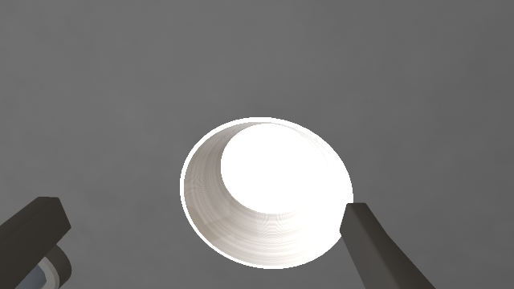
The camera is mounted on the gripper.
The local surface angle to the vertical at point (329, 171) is 15°.
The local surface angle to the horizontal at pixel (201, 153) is 75°.
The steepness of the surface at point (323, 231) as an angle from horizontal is 75°.
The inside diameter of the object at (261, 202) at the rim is 11.9cm.
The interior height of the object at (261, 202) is 5.0cm.
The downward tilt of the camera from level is 69°.
